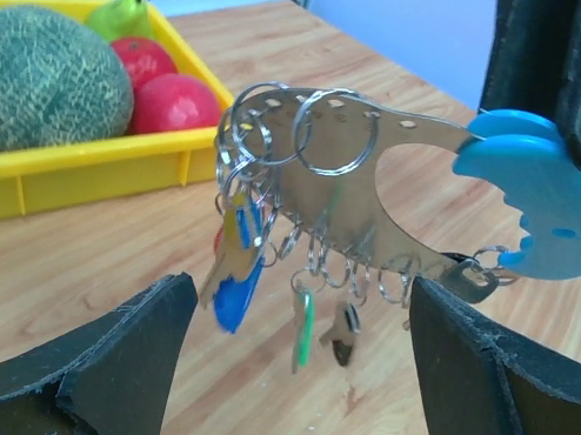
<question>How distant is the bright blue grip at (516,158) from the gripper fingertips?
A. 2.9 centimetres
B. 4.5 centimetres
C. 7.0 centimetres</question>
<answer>C</answer>
